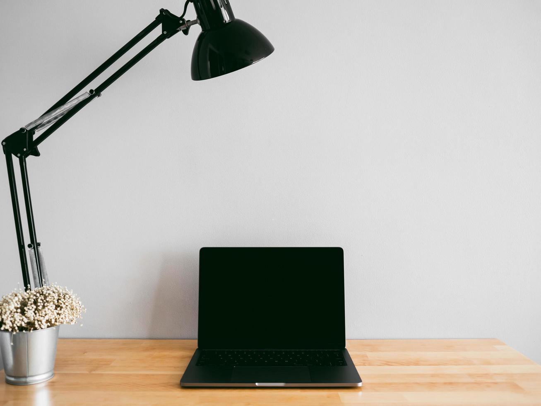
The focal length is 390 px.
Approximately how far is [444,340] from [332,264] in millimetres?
393

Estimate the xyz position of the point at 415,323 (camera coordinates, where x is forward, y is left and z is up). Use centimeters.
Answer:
(108, -41, -34)

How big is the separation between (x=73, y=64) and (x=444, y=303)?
48.7 inches

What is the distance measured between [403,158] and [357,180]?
140 mm

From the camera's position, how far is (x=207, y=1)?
0.78m

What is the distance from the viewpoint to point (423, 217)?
1.07 meters

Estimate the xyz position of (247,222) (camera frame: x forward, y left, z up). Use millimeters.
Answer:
(1081, 65, -55)

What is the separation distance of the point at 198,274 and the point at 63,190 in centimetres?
45

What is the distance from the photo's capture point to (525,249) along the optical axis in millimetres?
1076

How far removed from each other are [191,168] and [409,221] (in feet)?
2.05

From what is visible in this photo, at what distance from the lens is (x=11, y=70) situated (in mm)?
1080

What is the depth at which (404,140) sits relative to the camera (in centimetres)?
106

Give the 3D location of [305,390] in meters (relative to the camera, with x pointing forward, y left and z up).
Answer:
(0.79, -0.07, -0.38)

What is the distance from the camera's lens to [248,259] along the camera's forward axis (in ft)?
3.32

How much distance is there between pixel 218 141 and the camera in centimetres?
107

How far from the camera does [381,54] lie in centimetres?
106

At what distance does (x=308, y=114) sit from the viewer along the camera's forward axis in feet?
3.50

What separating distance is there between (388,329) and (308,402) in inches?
16.9
